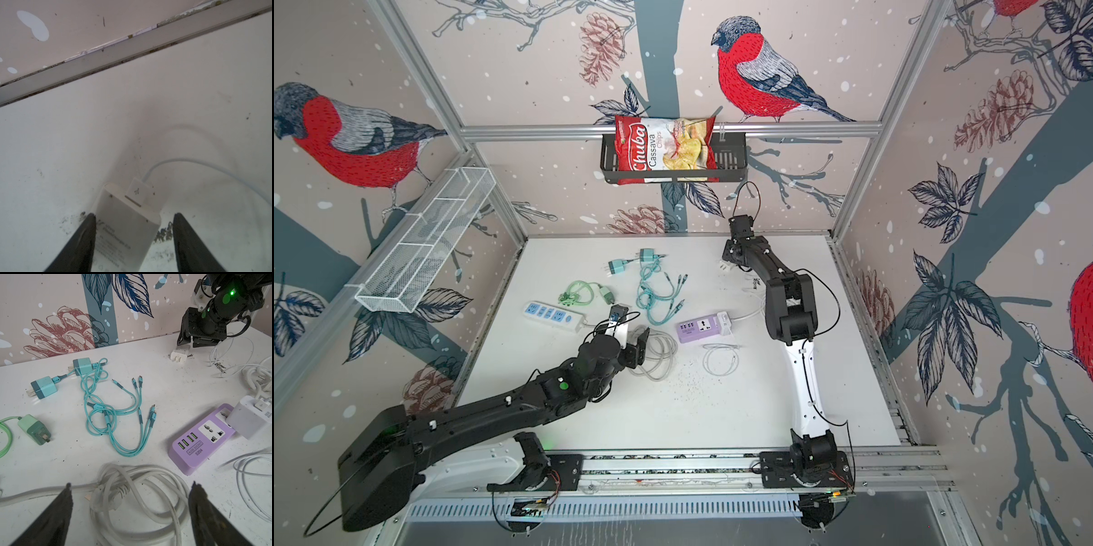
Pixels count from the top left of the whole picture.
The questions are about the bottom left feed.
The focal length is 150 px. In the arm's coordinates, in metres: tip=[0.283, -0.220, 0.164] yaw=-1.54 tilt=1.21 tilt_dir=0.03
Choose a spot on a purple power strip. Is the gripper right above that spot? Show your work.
Purple power strip: at (204, 439)
Going straight down, the gripper lands at: (128, 529)
Error right in the picture ≈ 0.130 m
Error up in the picture ≈ 0.111 m
Picture right, in the arm's axes = (cos(yaw), sin(yaw)) = (cos(-1.54), sin(-1.54)) = (0.031, -1.000)
Picture up, in the arm's axes = (-sin(yaw), cos(yaw)) = (1.000, 0.031)
Move = error right · picture right + error up · picture up = 0.130 · (0.031, -1.000) + 0.111 · (1.000, 0.031) = (0.115, -0.127) m
New position = tip + move = (0.283, -0.220) + (0.115, -0.127) = (0.398, -0.347) m
Length of the move = √(0.115² + (-0.127)²) = 0.171 m
Lined up (within 0.02 m)? 0.171 ≥ 0.02, so no
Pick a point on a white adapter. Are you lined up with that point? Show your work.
White adapter: at (251, 420)
Going straight down, the gripper lands at: (128, 529)
Error right in the picture ≈ 0.194 m
Error up in the picture ≈ 0.119 m
Picture right, in the arm's axes = (cos(yaw), sin(yaw)) = (cos(-1.54), sin(-1.54)) = (0.031, -1.000)
Picture up, in the arm's axes = (-sin(yaw), cos(yaw)) = (1.000, 0.031)
Move = error right · picture right + error up · picture up = 0.194 · (0.031, -1.000) + 0.119 · (1.000, 0.031) = (0.125, -0.190) m
New position = tip + move = (0.283, -0.220) + (0.125, -0.190) = (0.408, -0.410) m
Length of the move = √(0.125² + (-0.190)²) = 0.227 m
Lined up (within 0.02 m)? 0.227 ≥ 0.02, so no
